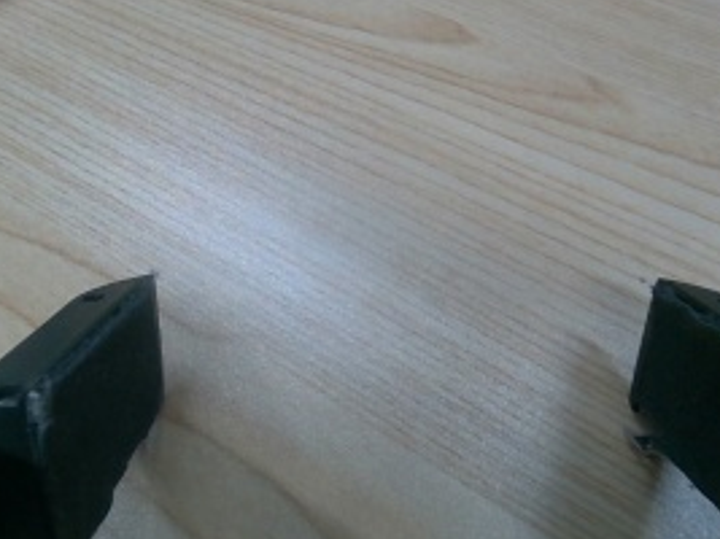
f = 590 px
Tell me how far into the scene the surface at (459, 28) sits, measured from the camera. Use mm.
147 mm
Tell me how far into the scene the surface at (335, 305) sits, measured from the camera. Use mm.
109 mm
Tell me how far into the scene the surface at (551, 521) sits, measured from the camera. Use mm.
92 mm
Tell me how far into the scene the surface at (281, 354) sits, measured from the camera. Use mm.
104 mm
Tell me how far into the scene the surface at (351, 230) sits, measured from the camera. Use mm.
117 mm
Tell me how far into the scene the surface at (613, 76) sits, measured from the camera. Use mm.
140 mm
